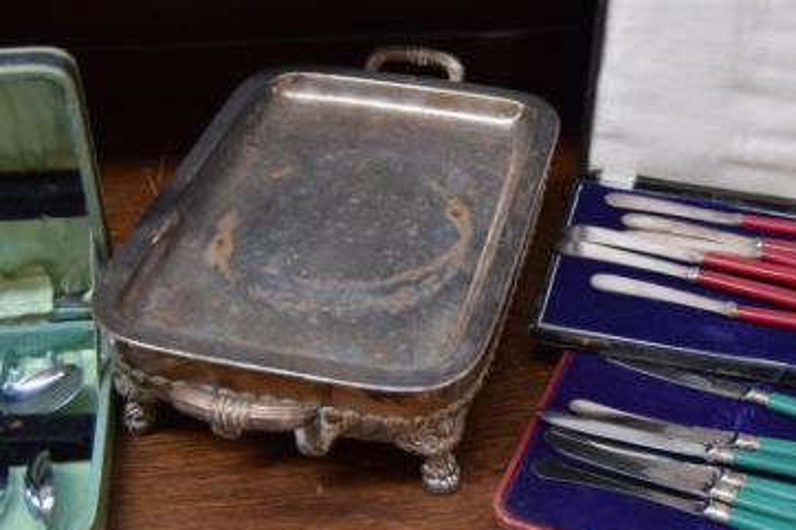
the silver plated tray @ (x=333, y=258) width (real) ... 22.8 centimetres
distance between the ornate silver stand @ (x=300, y=421) and the hinged case lid @ (x=753, y=78) ... 35.1 centimetres
the hinged case lid @ (x=753, y=78) compared to the ornate silver stand, nearer ... the ornate silver stand
